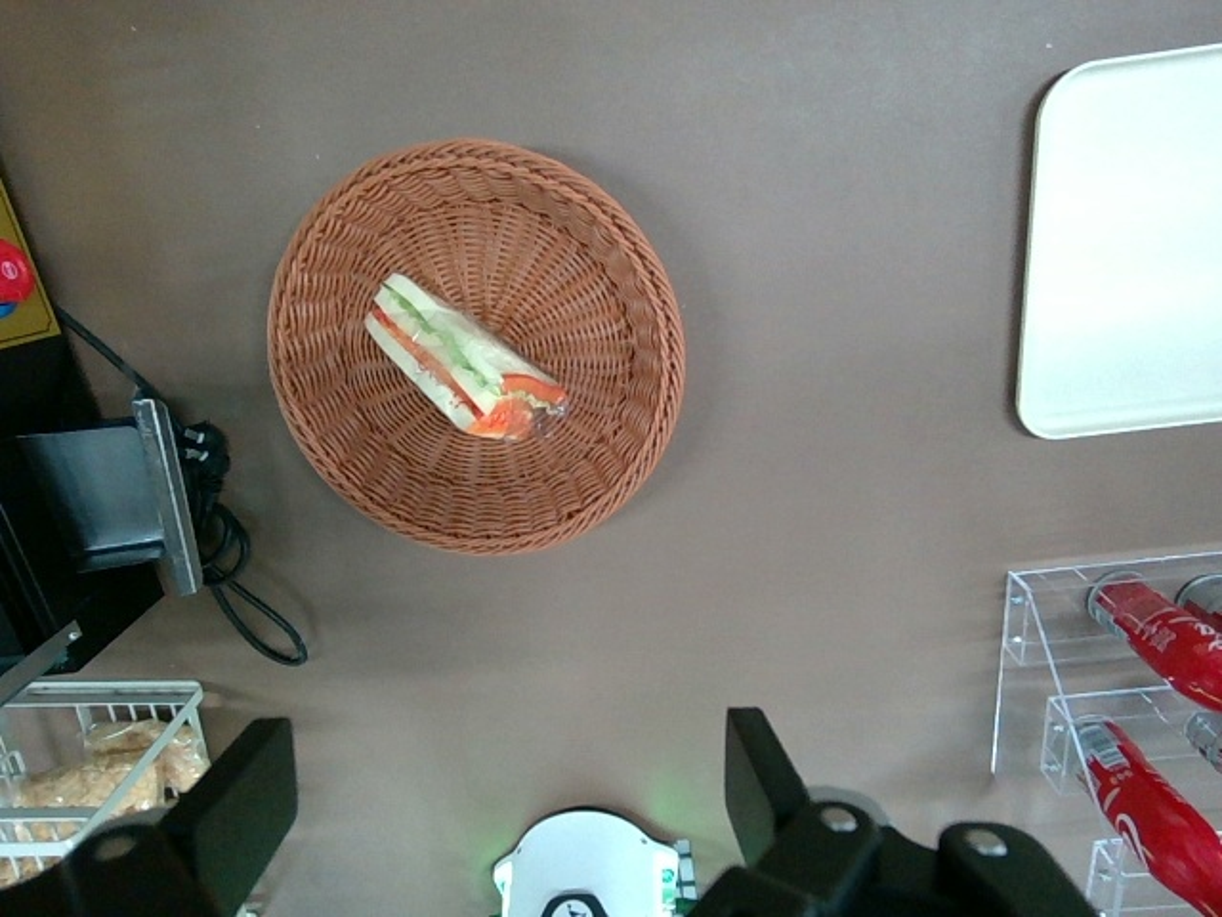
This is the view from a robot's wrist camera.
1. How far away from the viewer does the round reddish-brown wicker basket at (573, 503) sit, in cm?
57.3 centimetres
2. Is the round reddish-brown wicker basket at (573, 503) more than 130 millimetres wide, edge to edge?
yes
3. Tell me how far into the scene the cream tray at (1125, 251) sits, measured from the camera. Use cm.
53.8 centimetres
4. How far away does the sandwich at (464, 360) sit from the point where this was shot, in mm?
487 millimetres
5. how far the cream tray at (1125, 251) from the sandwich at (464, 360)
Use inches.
19.0 inches
